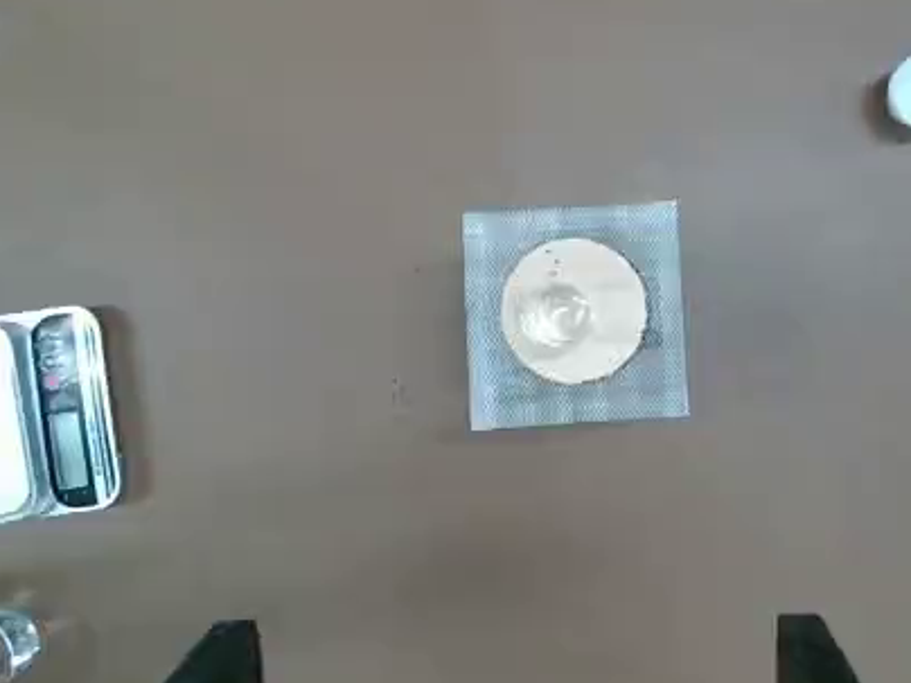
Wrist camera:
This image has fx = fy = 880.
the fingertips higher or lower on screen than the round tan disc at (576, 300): lower
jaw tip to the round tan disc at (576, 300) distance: 34.9 centimetres
